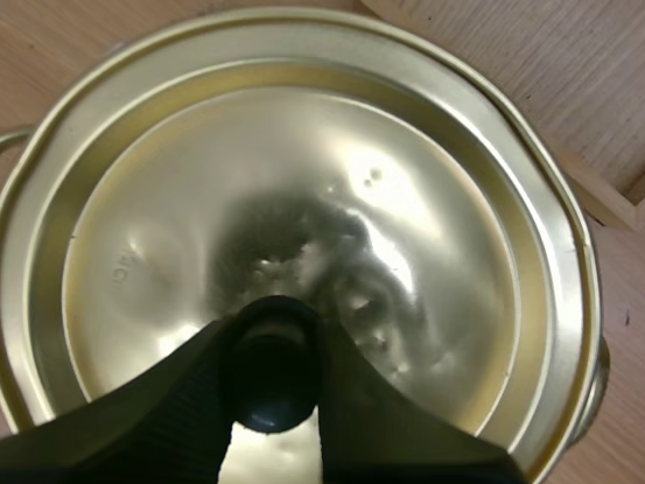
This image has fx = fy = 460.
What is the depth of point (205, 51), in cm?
12.4
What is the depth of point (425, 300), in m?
0.136
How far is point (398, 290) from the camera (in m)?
0.137
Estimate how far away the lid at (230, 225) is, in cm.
12.8
